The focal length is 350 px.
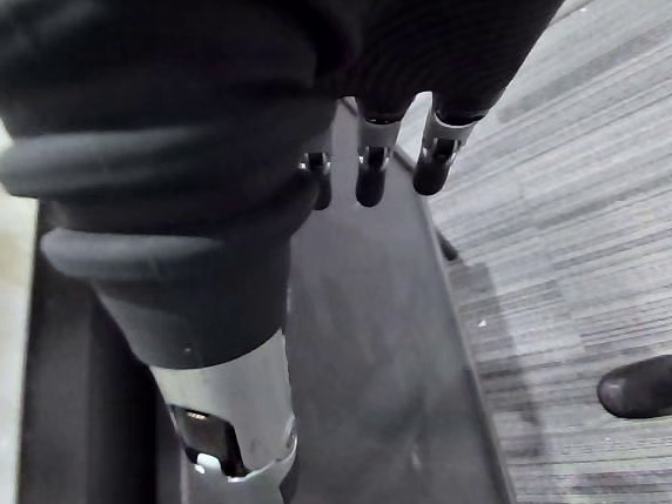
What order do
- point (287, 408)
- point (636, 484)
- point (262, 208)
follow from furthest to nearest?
point (636, 484) → point (287, 408) → point (262, 208)

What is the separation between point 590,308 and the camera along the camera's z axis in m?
0.540

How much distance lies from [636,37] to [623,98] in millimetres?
106

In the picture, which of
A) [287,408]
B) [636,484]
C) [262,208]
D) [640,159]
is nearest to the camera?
[262,208]

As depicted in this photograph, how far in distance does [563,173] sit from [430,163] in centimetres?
57.5

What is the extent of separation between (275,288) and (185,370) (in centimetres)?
2.1

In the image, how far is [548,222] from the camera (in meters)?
0.607

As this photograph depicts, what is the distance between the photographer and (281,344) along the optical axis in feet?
0.229

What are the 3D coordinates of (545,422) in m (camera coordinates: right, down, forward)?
(0.314, 0.256, 0.532)

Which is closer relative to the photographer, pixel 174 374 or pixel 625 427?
pixel 174 374

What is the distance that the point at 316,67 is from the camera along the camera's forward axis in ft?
0.178

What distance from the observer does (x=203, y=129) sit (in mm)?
44

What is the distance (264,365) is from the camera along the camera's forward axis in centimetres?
6.6

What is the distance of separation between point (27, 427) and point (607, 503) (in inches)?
25.92

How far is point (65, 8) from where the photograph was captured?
0.035 m

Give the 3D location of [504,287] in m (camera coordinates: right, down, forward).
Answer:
(0.288, 0.061, 0.619)

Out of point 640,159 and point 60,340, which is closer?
point 60,340

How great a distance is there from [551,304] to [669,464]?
0.240 metres

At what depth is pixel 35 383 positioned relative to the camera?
0.254ft

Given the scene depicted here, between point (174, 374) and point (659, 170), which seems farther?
point (659, 170)

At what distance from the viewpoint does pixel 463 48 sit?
76mm

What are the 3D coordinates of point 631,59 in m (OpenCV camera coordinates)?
(0.470, -0.306, 0.593)
